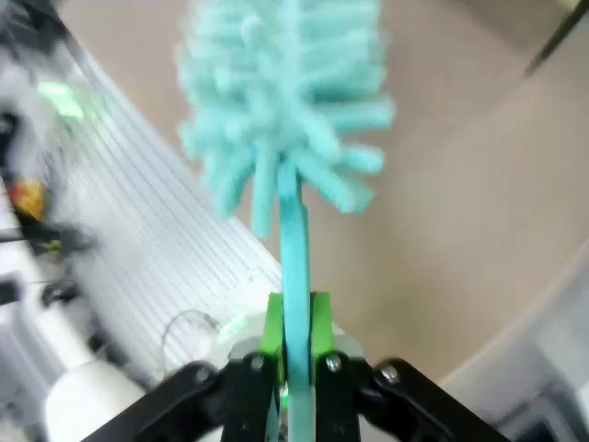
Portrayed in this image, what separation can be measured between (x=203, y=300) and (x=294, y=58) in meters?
0.58

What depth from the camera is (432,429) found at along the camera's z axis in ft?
0.25

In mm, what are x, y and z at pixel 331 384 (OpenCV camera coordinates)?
(11, 46, 90)

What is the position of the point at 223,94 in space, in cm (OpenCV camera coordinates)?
(-2.4, -4.5, 10.5)

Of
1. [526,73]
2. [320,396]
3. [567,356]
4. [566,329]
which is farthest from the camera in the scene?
[566,329]

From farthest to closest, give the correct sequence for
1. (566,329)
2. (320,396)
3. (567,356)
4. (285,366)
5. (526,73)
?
(566,329) > (567,356) > (526,73) > (285,366) > (320,396)

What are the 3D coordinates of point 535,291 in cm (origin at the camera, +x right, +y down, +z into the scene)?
(29.3, 7.7, 32.6)

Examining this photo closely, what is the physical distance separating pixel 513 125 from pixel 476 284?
19.5 cm

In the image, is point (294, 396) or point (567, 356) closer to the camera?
point (294, 396)

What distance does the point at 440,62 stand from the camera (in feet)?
1.13

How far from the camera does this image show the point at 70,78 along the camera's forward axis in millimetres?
661

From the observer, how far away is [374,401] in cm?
9.0

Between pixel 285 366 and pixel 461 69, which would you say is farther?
pixel 461 69

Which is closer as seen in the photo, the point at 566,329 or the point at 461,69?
the point at 461,69

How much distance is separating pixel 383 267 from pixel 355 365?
11.50 inches

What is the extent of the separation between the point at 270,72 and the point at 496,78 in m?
0.36

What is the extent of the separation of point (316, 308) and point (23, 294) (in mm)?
912

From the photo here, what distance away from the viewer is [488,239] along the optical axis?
0.34 metres

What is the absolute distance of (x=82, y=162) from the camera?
27.39 inches

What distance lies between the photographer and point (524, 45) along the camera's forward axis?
1.010 ft

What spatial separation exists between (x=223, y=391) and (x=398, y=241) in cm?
31.9

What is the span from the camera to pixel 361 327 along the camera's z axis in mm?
393

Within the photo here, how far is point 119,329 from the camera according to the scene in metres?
0.70
